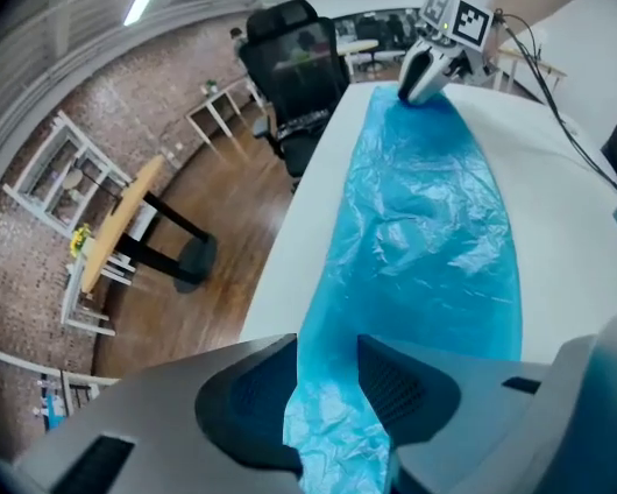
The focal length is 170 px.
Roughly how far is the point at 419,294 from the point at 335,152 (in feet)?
0.64

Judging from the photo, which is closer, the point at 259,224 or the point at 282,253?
the point at 282,253

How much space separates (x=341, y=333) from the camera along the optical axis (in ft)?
0.38

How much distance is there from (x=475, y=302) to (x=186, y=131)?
4069 millimetres

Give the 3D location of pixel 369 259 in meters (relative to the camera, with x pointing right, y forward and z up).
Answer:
(0.048, 0.132, -0.010)

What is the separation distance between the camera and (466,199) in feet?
0.40

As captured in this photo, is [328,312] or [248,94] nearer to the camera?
[328,312]

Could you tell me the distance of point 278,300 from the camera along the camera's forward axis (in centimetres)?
14.7

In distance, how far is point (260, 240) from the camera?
1253 mm

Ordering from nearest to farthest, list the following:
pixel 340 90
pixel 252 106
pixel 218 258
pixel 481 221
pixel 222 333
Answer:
pixel 481 221 < pixel 340 90 < pixel 222 333 < pixel 218 258 < pixel 252 106

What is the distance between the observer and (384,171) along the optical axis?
0.16 meters

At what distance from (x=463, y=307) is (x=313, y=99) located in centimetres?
116.2

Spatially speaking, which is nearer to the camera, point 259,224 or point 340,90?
point 340,90

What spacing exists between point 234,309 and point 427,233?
1182 mm

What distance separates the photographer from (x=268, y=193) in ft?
4.83

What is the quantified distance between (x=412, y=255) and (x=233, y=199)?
1766 mm

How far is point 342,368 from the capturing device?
0.11 meters

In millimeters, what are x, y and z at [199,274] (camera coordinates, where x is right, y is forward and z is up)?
(-867, 1291, -218)

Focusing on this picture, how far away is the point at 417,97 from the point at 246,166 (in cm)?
200.8

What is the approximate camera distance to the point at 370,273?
0.416ft

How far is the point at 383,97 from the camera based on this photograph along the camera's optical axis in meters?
0.24

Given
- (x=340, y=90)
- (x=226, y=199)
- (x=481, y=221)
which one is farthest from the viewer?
(x=226, y=199)

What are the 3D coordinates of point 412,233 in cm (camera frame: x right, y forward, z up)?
(8.5, 12.9, 1.1)
